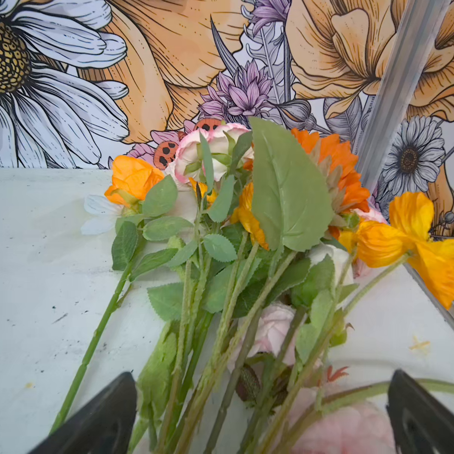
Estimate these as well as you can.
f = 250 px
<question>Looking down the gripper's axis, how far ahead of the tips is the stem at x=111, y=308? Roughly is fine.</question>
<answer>101 mm</answer>
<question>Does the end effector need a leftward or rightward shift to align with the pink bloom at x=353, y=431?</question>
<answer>right</answer>
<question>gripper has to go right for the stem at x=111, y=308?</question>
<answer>nope</answer>
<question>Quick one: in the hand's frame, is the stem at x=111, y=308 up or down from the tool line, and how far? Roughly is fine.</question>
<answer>56 mm down</answer>
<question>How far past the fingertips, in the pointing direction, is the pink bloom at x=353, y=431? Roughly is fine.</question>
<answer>9 mm</answer>
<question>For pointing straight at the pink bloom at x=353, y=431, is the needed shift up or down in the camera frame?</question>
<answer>down</answer>
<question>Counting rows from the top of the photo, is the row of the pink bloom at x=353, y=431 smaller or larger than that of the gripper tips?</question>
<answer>larger</answer>
